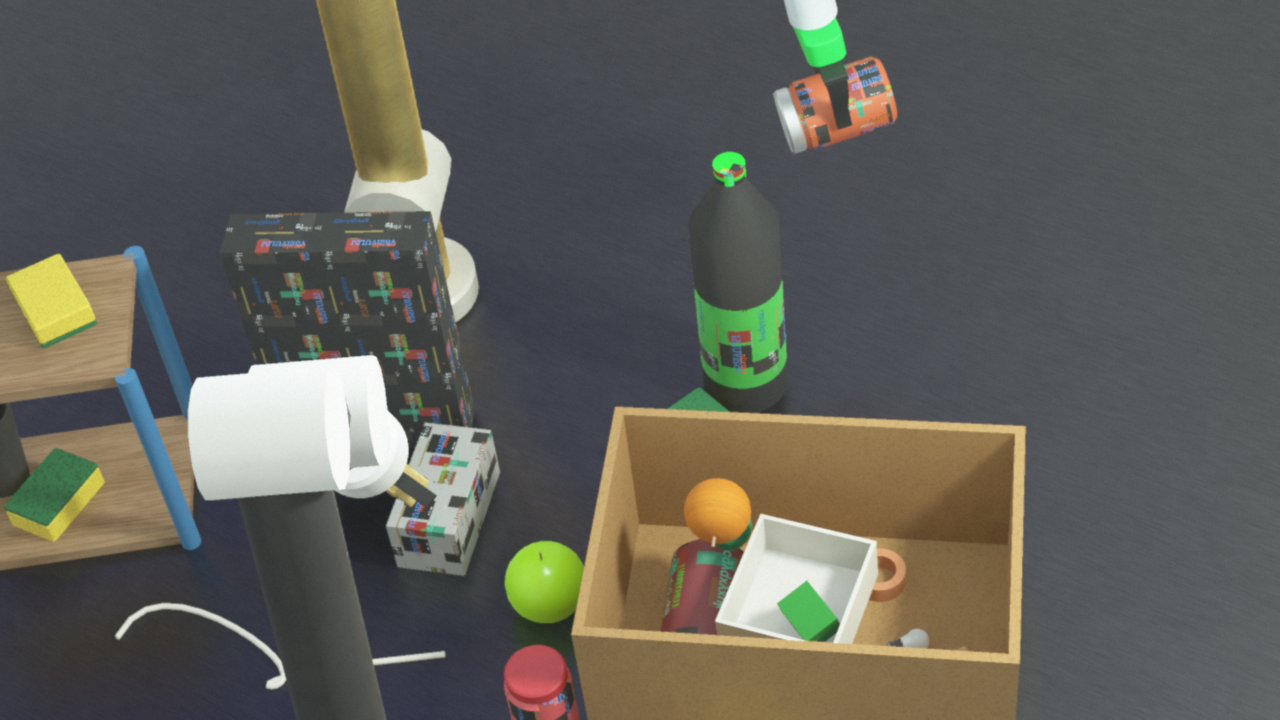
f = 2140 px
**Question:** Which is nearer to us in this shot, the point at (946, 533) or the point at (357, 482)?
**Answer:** the point at (357, 482)

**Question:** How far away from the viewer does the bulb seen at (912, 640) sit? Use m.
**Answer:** ~2.0 metres

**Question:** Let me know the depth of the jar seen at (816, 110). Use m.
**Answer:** ~2.1 metres

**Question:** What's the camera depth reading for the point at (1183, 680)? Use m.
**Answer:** ~2.0 metres

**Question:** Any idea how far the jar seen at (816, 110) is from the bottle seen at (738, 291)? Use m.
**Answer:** ~0.2 metres

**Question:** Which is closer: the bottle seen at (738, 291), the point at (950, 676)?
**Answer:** the point at (950, 676)

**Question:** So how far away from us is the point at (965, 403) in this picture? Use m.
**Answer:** ~2.2 metres

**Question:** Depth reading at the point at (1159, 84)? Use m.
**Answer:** ~2.5 metres

